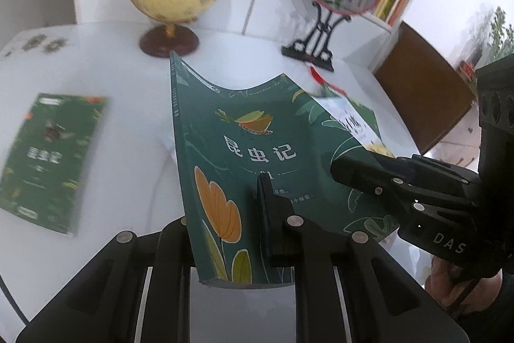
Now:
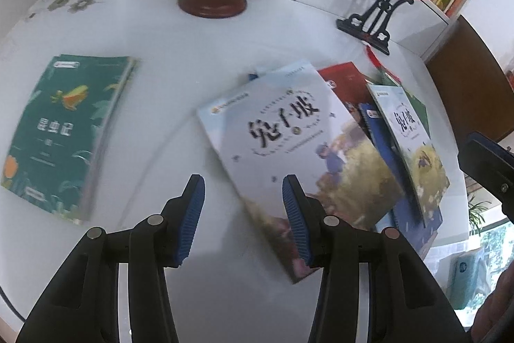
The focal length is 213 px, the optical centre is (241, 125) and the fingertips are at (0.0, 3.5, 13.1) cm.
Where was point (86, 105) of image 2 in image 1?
[70, 136]
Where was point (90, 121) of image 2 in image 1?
[74, 150]
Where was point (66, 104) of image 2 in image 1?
[52, 135]
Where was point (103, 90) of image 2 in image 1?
[84, 123]
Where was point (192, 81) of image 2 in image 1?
[156, 114]
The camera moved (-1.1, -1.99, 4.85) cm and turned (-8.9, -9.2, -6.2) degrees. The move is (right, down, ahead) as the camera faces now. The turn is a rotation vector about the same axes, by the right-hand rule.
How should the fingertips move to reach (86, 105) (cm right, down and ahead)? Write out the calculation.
Same point in image 1: (70, 136)
Lens distortion: too large to triangulate
Depth ≈ 20.8 cm
Right of the camera ≈ -18.9 cm
Down from the camera ≈ -2.4 cm
Offset = (right, down, depth) − fingertips = (-18.9, -2.4, 20.8) − (0.0, 3.5, 13.1) = (-18.9, -5.9, 7.7) cm
Between the fingers? no
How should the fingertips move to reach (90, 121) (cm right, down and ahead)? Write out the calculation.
Same point in image 1: (74, 150)
Lens distortion: too large to triangulate
Depth ≈ 20.1 cm
Right of the camera ≈ -17.5 cm
Down from the camera ≈ -0.5 cm
Offset = (right, down, depth) − fingertips = (-17.5, -0.5, 20.1) − (0.0, 3.5, 13.1) = (-17.5, -4.0, 7.0) cm
Between the fingers? no
